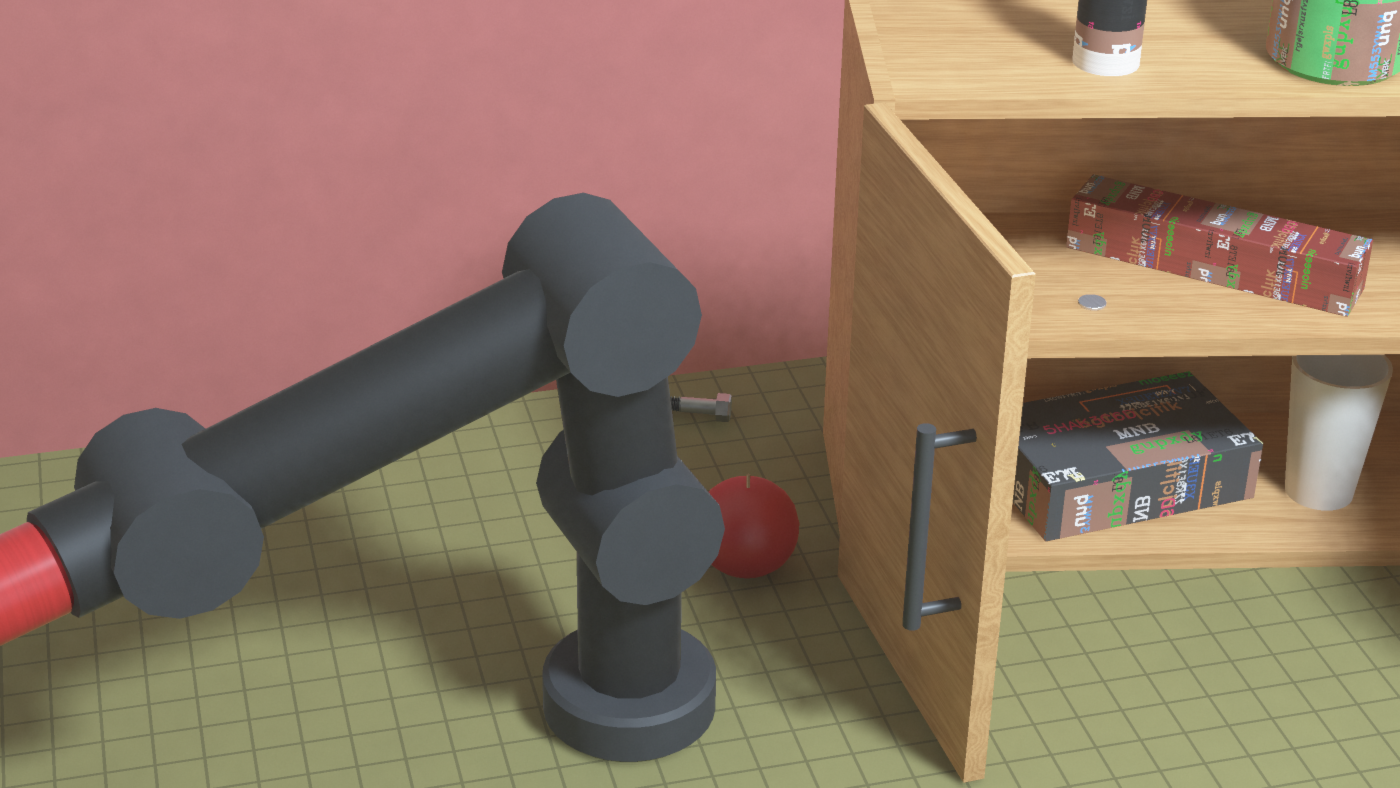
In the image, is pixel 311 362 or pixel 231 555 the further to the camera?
pixel 311 362

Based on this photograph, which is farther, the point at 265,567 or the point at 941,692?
the point at 265,567

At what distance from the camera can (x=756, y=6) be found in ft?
7.011

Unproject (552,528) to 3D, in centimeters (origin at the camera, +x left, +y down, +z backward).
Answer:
(10.5, 9.6, -171.0)

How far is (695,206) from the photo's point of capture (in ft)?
7.310

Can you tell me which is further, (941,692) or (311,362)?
(311,362)

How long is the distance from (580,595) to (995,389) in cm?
30.4

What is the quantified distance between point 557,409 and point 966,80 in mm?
485

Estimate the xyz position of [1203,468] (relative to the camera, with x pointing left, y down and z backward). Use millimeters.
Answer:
(-356, 53, -1698)

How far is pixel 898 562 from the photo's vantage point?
1.536 metres

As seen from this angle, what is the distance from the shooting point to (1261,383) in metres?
1.816

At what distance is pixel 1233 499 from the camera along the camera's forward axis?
1725 millimetres

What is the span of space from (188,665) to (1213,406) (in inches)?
29.48

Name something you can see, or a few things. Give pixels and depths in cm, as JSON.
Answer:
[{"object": "coin", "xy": [1092, 302], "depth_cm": 161.5}]

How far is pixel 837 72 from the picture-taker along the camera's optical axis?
219.2 cm

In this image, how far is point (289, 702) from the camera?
154.2 centimetres

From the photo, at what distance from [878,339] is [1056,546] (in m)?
0.258

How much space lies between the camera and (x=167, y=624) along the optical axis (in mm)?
1609
